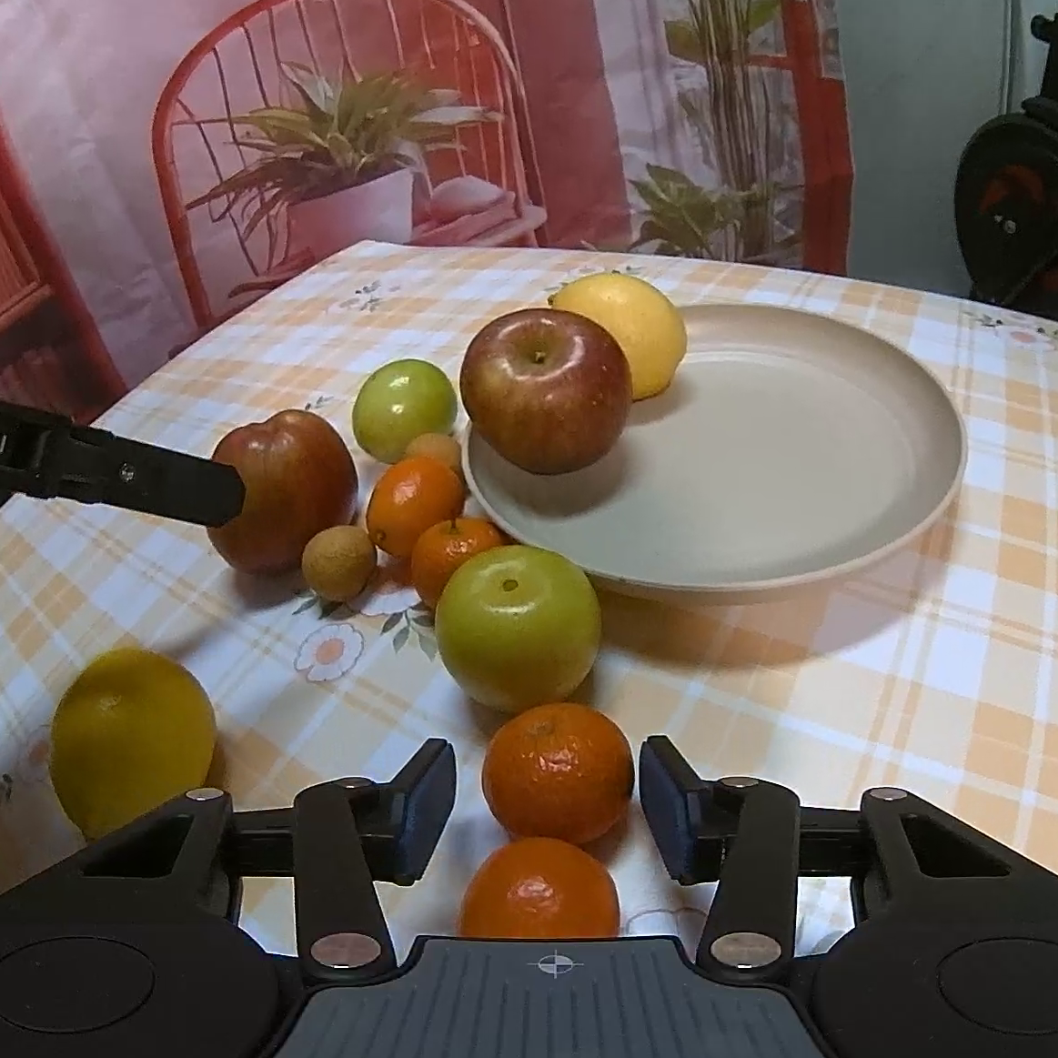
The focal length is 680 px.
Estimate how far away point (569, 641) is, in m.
0.177
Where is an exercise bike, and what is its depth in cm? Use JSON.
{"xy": [1056, 192], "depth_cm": 76.2}
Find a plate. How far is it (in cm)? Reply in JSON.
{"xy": [798, 447], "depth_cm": 25.6}
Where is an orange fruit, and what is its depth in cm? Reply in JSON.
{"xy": [550, 890], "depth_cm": 12.6}
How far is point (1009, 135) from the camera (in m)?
0.807
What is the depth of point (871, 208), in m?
1.113
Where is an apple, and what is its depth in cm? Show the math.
Location: (545, 389)
Endpoints: (459, 391), (630, 391)
Size in pixels = 630 - 459 = 171 px
Actual size ≈ 6.3 cm
Distance from the camera = focal length · actual size / size in pixels = 680 · 6.3 / 171 = 25.1 cm
